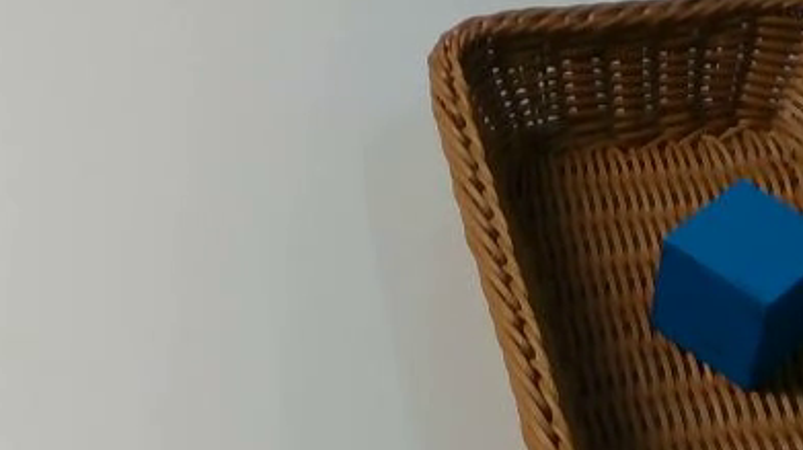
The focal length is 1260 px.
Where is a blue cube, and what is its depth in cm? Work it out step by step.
Position in the image: (746, 280)
Endpoints: (696, 356), (790, 204)
Span in the image = sqrt((790 - 696)^2 + (356 - 204)^2) = 179 px
Physical span ≈ 6.9 cm
Depth = focal length * physical span / span in the image = 1260 * 6.9 / 179 = 48.6 cm
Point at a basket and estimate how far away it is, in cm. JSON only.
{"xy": [491, 259], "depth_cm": 46.4}
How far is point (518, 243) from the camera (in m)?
0.543
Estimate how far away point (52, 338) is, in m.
0.512
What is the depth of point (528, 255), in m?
0.543
